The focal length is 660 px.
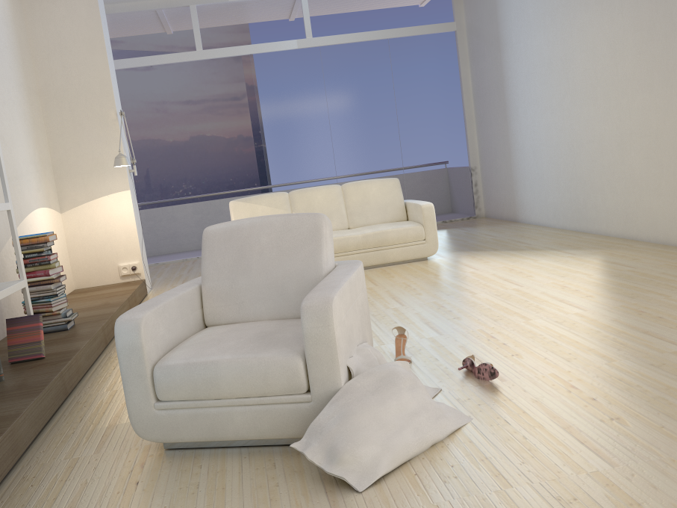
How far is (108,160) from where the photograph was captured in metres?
6.61

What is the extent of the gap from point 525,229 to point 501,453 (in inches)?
236

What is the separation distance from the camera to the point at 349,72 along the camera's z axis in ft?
31.0

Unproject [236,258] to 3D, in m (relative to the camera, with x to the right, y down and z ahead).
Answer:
(-0.48, 0.02, 3.13)

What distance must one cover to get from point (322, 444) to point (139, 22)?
8.87 m

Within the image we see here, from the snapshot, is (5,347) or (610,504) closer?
(610,504)

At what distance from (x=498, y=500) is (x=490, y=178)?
26.0 feet

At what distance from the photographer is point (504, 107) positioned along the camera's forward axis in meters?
8.69

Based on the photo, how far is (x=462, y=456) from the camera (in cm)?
232

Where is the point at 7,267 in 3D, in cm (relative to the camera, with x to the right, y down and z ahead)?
(-248, 10, 491)

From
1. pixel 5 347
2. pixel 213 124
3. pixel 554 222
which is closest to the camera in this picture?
pixel 5 347

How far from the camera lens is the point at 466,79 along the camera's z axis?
970 centimetres

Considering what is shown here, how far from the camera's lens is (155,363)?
2.68 metres

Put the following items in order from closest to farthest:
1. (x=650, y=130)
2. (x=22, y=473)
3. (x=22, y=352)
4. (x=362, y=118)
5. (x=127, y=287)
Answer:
(x=22, y=473)
(x=22, y=352)
(x=650, y=130)
(x=127, y=287)
(x=362, y=118)

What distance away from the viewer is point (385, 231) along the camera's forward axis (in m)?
6.55

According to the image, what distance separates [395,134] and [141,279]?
453 cm

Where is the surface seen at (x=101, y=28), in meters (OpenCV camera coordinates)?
(-2.34, -2.22, 6.47)

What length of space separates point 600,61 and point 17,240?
5.34 metres

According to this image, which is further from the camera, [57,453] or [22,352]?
[22,352]

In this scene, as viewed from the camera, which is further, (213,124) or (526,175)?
(213,124)

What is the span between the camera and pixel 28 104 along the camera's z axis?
6.06m

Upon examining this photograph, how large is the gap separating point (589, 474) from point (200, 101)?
14233 millimetres

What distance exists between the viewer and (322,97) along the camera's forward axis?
31.0 ft
